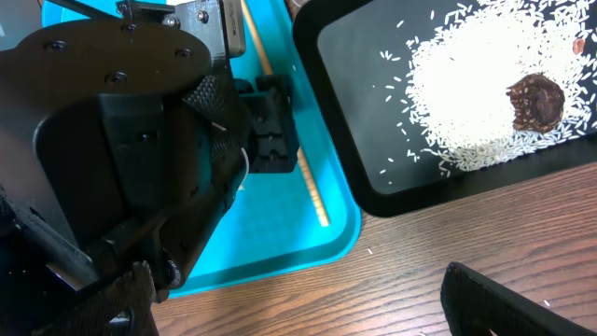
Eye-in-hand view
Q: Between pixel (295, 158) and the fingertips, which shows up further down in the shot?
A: The fingertips
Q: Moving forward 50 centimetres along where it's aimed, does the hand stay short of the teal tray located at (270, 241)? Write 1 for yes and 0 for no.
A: 0
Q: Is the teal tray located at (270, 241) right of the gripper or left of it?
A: Left
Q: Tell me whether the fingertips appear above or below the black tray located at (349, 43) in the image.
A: Below
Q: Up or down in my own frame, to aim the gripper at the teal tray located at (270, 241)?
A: Down
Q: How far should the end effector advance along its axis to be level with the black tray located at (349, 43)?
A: 22.0 centimetres
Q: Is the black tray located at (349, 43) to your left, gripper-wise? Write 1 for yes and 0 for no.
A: 0
